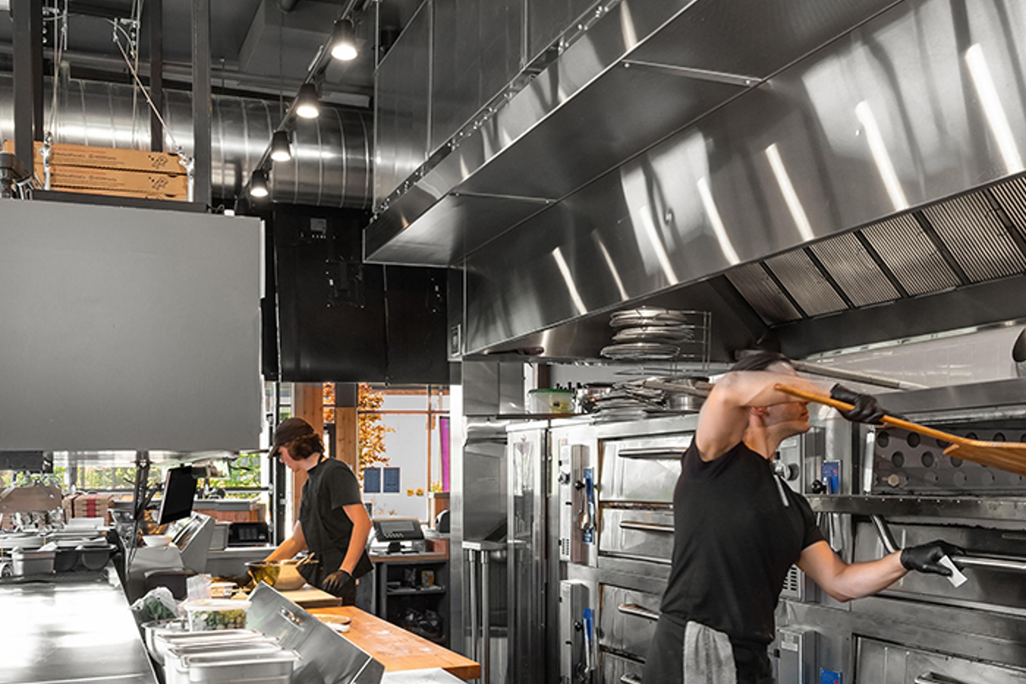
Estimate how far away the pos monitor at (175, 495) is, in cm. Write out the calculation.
Endpoints: (185, 465), (174, 522)
True size ≈ 29.5 cm
Size in the image = √((185 − 174)² + (522 − 465)²) = 58 px
Focal length ≈ 1100 px
Distance = focal length × true size ÷ size in the image = 1100 × 29.5 ÷ 58 = 559.5 cm
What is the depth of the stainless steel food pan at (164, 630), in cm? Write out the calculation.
Endpoints: (142, 631), (186, 631)
True size ≈ 13.0 cm
Size in the image = 186 − 142 = 44 px
Distance = focal length × true size ÷ size in the image = 1100 × 13.0 ÷ 44 = 325.0 cm
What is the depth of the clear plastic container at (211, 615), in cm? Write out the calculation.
Endpoints: (183, 608), (248, 605)
True size ≈ 18.8 cm
Size in the image = √((248 − 183)² + (608 − 605)²) = 65 px
Distance = focal length × true size ÷ size in the image = 1100 × 18.8 ÷ 65 = 318.2 cm
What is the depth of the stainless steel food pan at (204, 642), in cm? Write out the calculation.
Endpoints: (155, 659), (274, 638)
True size ≈ 31.3 cm
Size in the image = √((274 − 155)² + (659 − 638)²) = 121 px
Distance = focal length × true size ÷ size in the image = 1100 × 31.3 ÷ 121 = 284.5 cm
